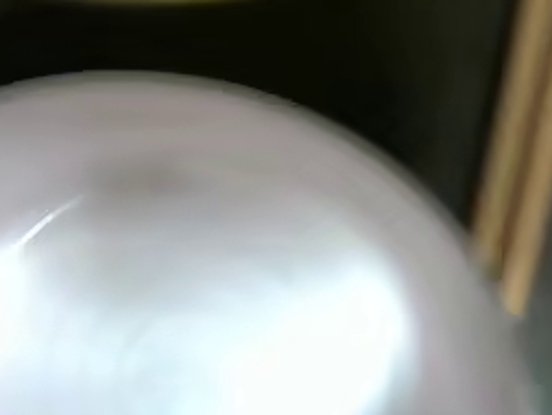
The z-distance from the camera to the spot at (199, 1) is 5.8 in.
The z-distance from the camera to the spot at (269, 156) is 4.4 in.
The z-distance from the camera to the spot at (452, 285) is 4.5 in.
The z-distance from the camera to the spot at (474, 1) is 5.7 in.
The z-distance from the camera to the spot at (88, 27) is 5.8 in.
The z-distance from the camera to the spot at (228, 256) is 5.9 in.
